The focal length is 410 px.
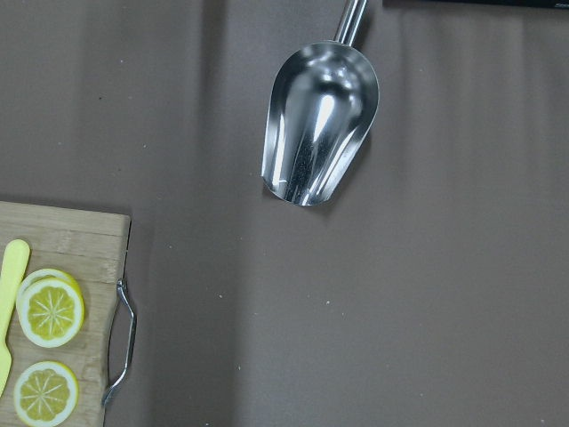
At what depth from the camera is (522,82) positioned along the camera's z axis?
0.408 metres

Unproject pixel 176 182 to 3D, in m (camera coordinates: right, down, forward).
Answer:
(-0.108, -0.029, 0.407)

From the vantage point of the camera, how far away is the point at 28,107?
0.416m

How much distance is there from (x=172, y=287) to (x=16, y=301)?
13.9cm

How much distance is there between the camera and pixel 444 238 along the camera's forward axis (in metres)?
0.396

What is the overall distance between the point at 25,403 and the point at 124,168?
23.2 centimetres

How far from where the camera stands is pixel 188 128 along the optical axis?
41.1 centimetres

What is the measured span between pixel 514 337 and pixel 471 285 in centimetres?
6.2

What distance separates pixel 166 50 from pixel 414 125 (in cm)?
26.1

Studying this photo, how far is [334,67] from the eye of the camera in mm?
376

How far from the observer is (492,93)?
0.407 metres

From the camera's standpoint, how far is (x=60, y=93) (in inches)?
16.40

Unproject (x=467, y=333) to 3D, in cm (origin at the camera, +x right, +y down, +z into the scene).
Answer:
(17.1, 11.4, 38.8)

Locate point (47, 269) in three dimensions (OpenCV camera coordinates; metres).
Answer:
(-0.219, 0.053, 0.378)

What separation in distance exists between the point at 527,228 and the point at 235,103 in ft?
1.018

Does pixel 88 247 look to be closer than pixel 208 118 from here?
Yes

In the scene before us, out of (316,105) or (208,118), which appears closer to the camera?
(316,105)

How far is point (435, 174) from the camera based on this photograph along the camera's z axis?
15.81 inches

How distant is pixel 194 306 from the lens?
39.6 cm

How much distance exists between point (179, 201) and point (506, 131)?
32.9 centimetres

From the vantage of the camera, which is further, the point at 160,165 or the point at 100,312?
the point at 160,165
